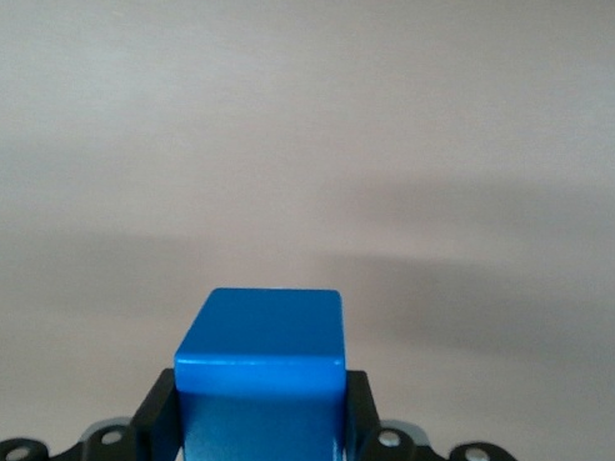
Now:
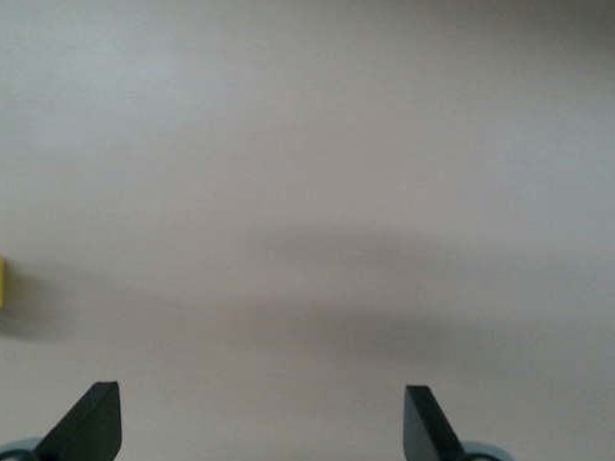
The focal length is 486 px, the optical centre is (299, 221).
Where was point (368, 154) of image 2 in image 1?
[279, 154]
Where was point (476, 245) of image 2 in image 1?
[447, 270]
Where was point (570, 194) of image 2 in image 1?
[585, 188]
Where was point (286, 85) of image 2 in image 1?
[159, 71]
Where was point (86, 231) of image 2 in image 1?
out of view
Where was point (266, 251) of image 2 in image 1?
[162, 292]
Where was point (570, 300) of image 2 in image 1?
[594, 340]
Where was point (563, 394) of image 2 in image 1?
out of view
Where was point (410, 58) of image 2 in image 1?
[325, 12]
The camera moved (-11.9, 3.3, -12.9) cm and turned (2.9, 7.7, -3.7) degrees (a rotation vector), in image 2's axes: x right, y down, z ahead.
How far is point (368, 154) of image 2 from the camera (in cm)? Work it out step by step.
In image 1: (279, 154)
Lens distortion: small
Without the rotation = (279, 154) rotated by (-2.9, -7.7, 3.7) degrees = (217, 175)
Shift in x = 217 - 368 = -151 px
Pixels from centre = 217 - 299 = -82 px
Depth = (focal length × move right - pixels from centre × move ahead) / shift = (486 × (-11.9) - (-82) × (-12.9)) / (-151) = (-5783.4 - 1057.8) / (-151) = -6841.2 / (-151) = 45.3 cm
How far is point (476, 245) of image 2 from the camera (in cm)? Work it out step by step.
In image 1: (447, 270)
Lens distortion: small
Without the rotation = (447, 270) rotated by (-2.9, -7.7, 3.7) degrees = (375, 300)
Shift in x = 375 - 476 = -101 px
Pixels from centre = 375 - 299 = 76 px
Depth = (focal length × move right - pixels from centre × move ahead) / shift = (486 × (-11.9) - 76 × (-12.9)) / (-101) = (-5783.4 - (-980.4)) / (-101) = -4803 / (-101) = 47.6 cm
